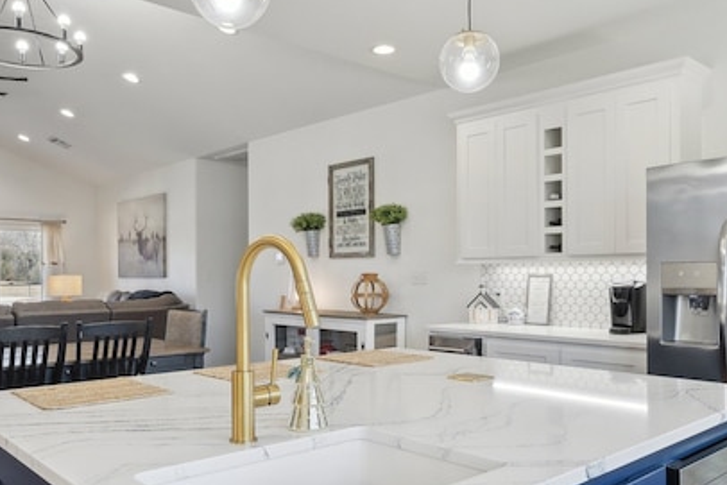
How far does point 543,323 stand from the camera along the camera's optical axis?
14.4ft

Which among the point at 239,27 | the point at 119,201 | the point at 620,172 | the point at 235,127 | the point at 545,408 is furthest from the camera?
the point at 119,201

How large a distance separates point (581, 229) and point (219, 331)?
207 inches

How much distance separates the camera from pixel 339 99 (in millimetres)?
5855

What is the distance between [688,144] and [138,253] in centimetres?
762

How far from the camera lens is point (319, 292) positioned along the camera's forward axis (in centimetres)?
636

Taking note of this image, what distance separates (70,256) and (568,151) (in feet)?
28.6

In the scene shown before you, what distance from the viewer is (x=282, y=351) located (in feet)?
19.8

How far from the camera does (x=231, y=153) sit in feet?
25.6

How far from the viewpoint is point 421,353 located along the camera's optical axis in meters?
2.64

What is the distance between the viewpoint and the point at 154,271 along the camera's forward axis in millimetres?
9007

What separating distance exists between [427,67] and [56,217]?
7830mm

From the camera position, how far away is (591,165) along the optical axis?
388cm

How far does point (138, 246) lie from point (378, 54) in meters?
6.22

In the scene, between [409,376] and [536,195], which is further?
[536,195]

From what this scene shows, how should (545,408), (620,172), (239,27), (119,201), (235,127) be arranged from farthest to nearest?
(119,201) > (235,127) > (620,172) > (239,27) > (545,408)

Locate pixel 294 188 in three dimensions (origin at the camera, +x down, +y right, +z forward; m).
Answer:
(-0.53, -0.68, 6.68)

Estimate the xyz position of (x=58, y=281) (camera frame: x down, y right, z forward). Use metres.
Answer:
(0.54, -4.14, 9.04)

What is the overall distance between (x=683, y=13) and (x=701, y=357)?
195 cm

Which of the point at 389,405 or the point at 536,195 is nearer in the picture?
the point at 389,405

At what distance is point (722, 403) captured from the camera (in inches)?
65.9

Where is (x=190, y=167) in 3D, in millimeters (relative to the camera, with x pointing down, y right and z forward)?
(-919, -2124, 8282)

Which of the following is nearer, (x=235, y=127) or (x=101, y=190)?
(x=235, y=127)
